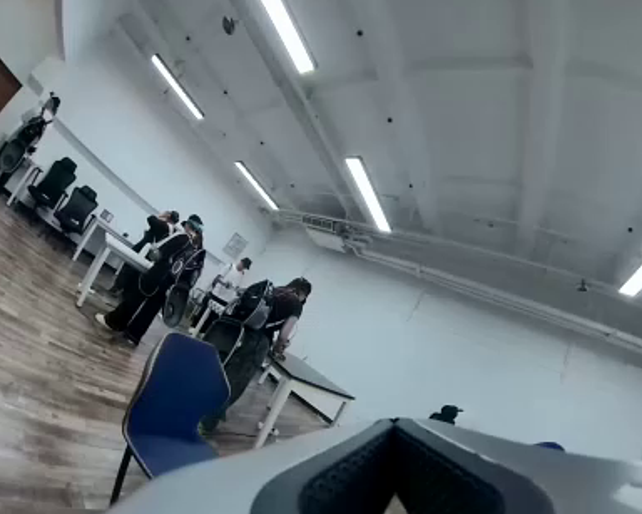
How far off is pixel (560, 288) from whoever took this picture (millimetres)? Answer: Approximately 2700 mm
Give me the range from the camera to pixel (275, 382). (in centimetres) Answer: Approximately 432.5 cm
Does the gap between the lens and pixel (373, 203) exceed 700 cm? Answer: No
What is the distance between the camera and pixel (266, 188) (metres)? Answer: Approximately 5.855 m
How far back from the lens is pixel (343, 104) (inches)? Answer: Approximately 127.2 in
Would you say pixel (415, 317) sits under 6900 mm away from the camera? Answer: Yes
